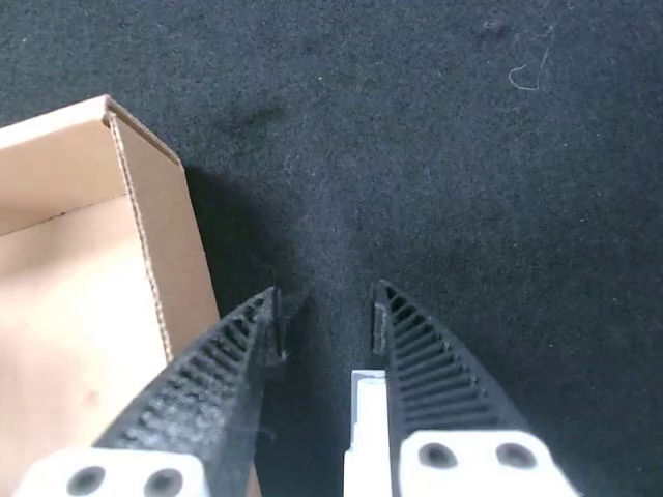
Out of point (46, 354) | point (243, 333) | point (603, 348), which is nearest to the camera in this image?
point (243, 333)

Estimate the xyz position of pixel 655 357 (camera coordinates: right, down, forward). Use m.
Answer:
(0.101, 0.035, 0.143)

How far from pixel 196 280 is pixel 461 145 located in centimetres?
9.9

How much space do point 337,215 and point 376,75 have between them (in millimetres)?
54

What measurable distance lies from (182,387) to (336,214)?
88 mm

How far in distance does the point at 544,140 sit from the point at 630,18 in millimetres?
54

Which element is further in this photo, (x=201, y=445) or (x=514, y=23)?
(x=514, y=23)

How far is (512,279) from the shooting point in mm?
152

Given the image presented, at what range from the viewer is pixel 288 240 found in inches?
6.47

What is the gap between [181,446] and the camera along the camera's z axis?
0.257 ft

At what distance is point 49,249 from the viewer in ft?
0.574

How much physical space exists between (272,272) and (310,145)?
4.8cm

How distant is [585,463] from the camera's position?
5.53 inches

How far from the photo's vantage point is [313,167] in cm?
16.8

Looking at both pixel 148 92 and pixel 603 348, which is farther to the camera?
pixel 148 92

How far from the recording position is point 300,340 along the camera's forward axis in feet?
0.517

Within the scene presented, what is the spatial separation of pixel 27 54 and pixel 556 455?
24.6 centimetres

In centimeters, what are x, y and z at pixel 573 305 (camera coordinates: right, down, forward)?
(7.8, 2.0, 14.9)

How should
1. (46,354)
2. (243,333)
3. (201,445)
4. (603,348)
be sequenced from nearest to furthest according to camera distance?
(201,445), (243,333), (603,348), (46,354)

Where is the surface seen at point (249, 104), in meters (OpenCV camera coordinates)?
(-0.028, -0.052, 0.176)

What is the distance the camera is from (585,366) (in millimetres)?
145

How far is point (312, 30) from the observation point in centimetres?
17.8

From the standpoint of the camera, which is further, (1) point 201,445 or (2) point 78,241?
(2) point 78,241
